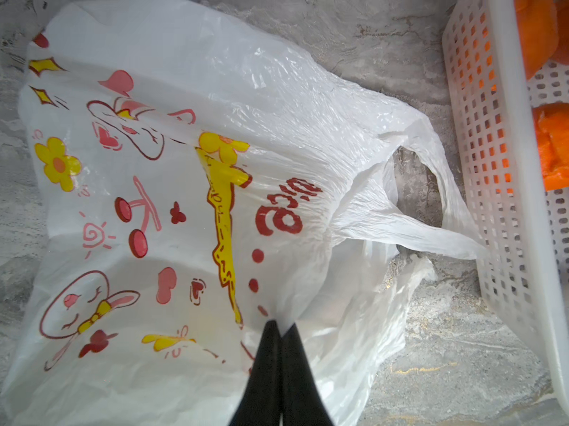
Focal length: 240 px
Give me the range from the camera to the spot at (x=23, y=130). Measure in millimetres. around 249 mm
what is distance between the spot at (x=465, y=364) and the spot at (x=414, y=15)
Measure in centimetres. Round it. around 35 cm
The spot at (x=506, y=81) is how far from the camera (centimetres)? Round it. around 17 cm
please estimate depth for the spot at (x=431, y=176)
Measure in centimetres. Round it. around 25 cm
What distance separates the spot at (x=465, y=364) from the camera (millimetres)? around 255 mm
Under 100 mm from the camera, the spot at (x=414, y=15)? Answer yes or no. no
